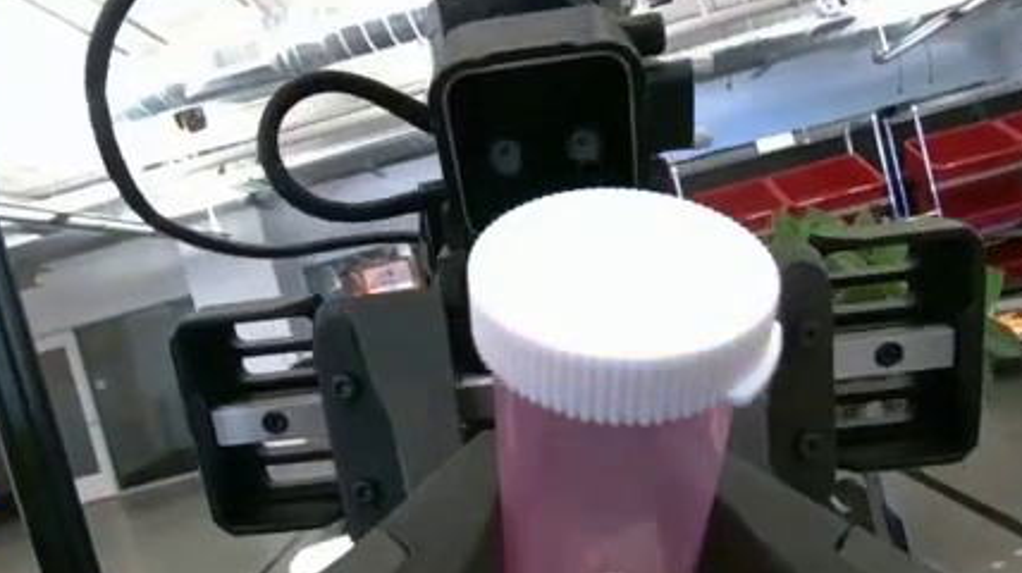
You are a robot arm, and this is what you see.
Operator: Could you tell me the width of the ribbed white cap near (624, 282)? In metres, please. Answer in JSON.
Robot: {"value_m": 0.026}
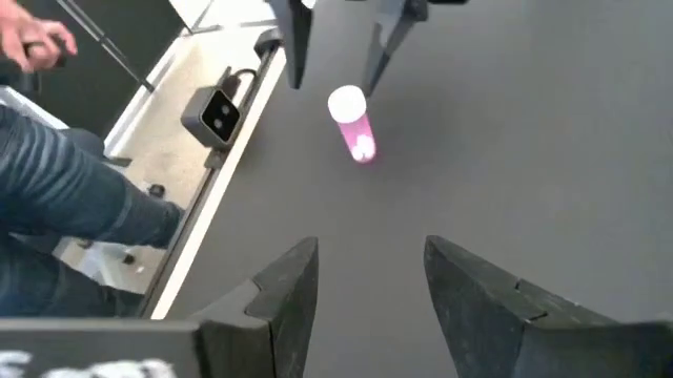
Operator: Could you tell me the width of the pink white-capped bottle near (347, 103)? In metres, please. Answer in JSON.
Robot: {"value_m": 0.022}
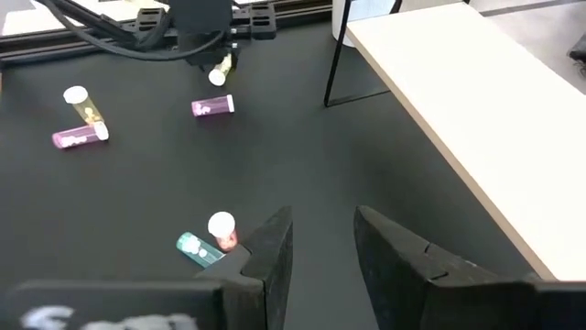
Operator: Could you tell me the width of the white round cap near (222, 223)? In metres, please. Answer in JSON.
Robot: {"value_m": 0.028}
